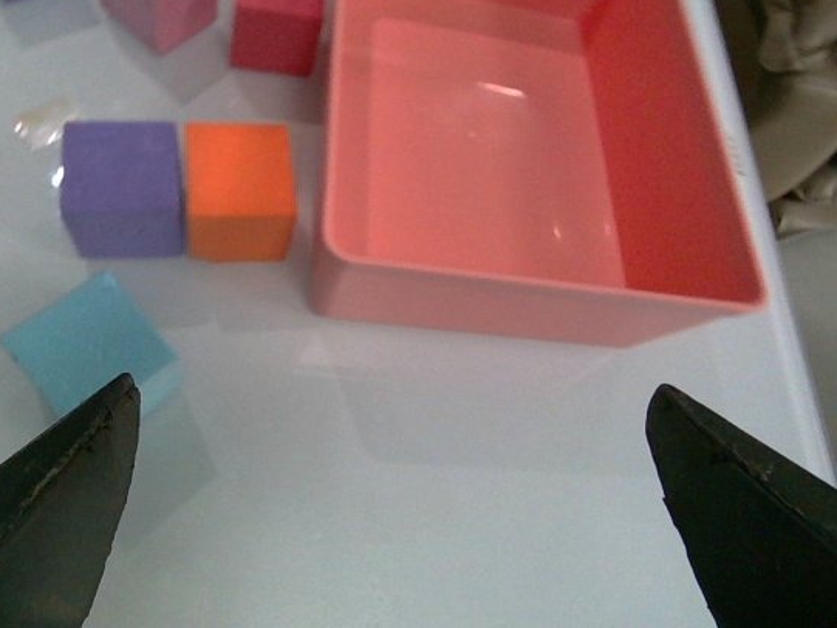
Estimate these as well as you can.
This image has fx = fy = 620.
> If the purple cube at column 122, row 187 tows the dark red cube at column 277, row 11 behind it, which way is the pair heading in the image, right or left?
left
> Taking horizontal pixel position as a number rising toward the right, does the dark red cube at column 277, row 11 score lower than the purple cube at column 122, row 187?
no
> If pixels are streamed from the bottom row upward, does the dark red cube at column 277, row 11 arrive after the orange cube at column 242, row 189?
yes
